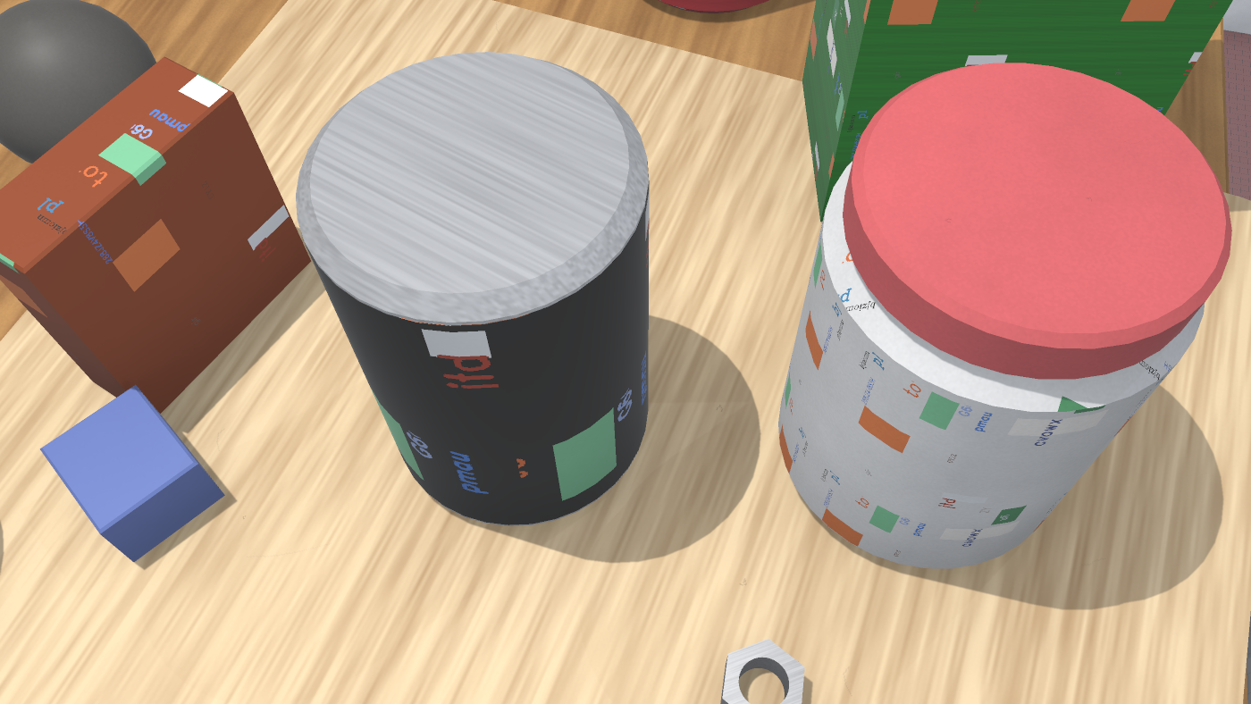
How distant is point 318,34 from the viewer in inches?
15.59

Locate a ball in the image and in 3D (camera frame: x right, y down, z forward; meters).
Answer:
(61, 70), at (-0.173, -0.087, 0.317)

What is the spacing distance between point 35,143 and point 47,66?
0.025m

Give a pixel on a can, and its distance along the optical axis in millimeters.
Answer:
(491,276), 198 millimeters

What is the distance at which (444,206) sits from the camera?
0.208m

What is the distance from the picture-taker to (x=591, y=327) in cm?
21.7

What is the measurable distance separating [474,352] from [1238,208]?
10.87 inches

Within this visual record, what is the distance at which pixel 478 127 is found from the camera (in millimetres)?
219

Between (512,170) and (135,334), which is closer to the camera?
(512,170)

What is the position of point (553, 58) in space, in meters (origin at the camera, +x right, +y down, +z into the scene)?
(-0.027, -0.110, 0.387)

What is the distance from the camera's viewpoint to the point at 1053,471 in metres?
0.226

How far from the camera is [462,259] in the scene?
0.201 metres

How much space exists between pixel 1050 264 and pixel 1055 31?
11.2 cm

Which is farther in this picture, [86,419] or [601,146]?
[86,419]

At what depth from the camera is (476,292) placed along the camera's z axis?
196 mm

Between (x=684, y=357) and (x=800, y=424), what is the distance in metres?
0.060

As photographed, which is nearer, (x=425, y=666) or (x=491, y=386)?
(x=491, y=386)

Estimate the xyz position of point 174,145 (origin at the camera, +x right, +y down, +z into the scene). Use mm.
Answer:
(-116, -53, 265)

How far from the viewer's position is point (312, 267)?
337 mm
